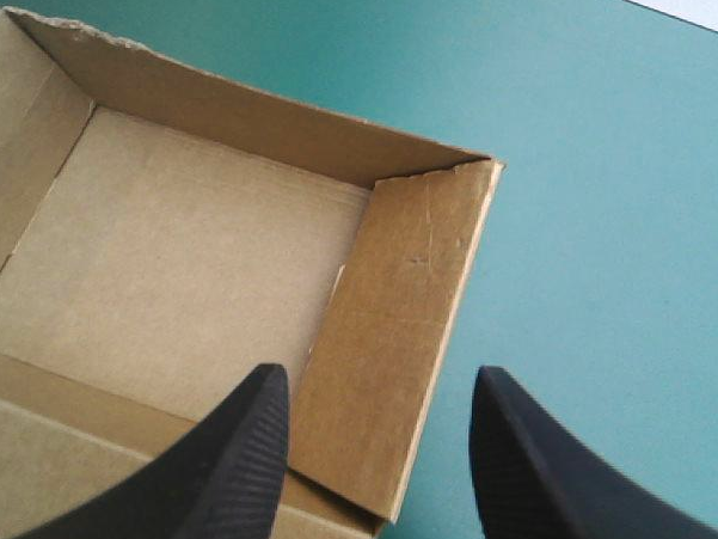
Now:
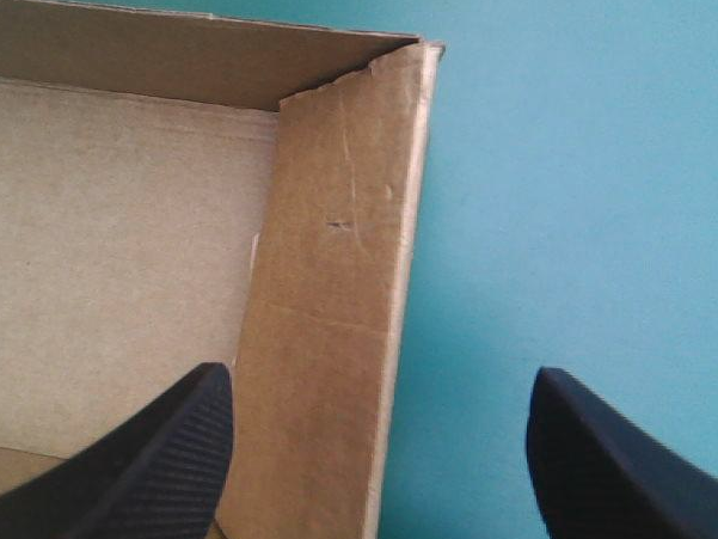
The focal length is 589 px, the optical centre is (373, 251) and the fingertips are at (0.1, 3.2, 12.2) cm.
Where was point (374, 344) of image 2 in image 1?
[435, 330]
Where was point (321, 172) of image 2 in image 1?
[406, 228]
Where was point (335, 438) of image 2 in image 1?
[397, 388]
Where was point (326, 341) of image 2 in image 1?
[396, 331]
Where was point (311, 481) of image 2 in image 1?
[373, 417]
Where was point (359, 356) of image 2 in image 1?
[422, 338]
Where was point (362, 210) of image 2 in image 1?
[436, 252]
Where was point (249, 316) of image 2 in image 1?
[328, 318]
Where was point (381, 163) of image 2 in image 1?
[455, 225]
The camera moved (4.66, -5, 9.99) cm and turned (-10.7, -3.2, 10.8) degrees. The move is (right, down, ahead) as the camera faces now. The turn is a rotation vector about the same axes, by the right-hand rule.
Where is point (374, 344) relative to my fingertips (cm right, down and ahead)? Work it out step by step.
Same point in image 1: (435, 330)
Lens distortion: small
With the camera's turn undone = (435, 330) rotated by (10.7, 3.2, -10.8) degrees = (471, 204)
Parallax in y = 204 − 344 = -140 px
Pixels from centre = 204 − 251 = -47 px
Depth = (focal length × move down − pixels from centre × move ahead) ÷ parallax = (589 × (-5) − (-47) × 9.99) ÷ (-140) = (-2945 − (-469.53)) ÷ (-140) = -2475.47 ÷ (-140) = 17.7 cm
Right of the camera = (x − centre x) × depth ÷ focal length = (374 − 373) × 17.7 ÷ 589 = 0.0 cm
Down from the camera = (y − centre y) × depth ÷ focal length = (344 − 251) × 17.7 ÷ 589 = 2.8 cm
From the fingertips = (right, down, depth) − fingertips = (0.0, 2.8, 17.7) − (0.1, 3.2, 12.2) = (-0.1, -0.4, 5.5) cm
Would the fingertips close on that exact spot? no
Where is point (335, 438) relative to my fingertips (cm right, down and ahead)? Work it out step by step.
Same point in image 1: (397, 388)
Lens distortion: small
With the camera's turn undone = (397, 388) rotated by (10.7, 3.2, -10.8) degrees = (444, 267)
Parallax in y = 267 − 438 = -171 px
Pixels from centre = 267 − 251 = 16 px
Depth = (focal length × move down − pixels from centre × move ahead) ÷ parallax = (589 × (-5) − 16 × 9.99) ÷ (-171) = (-2945 − 159.84) ÷ (-171) = -3104.84 ÷ (-171) = 18.2 cm
Right of the camera = (x − centre x) × depth ÷ focal length = (335 − 373) × 18.2 ÷ 589 = -1.2 cm
Down from the camera = (y − centre y) × depth ÷ focal length = (438 − 251) × 18.2 ÷ 589 = 5.8 cm
From the fingertips = (right, down, depth) − fingertips = (-1.2, 5.8, 18.2) − (0.1, 3.2, 12.2) = (-1.3, 2.6, 6.0) cm
Would the fingertips close on that exact spot? no
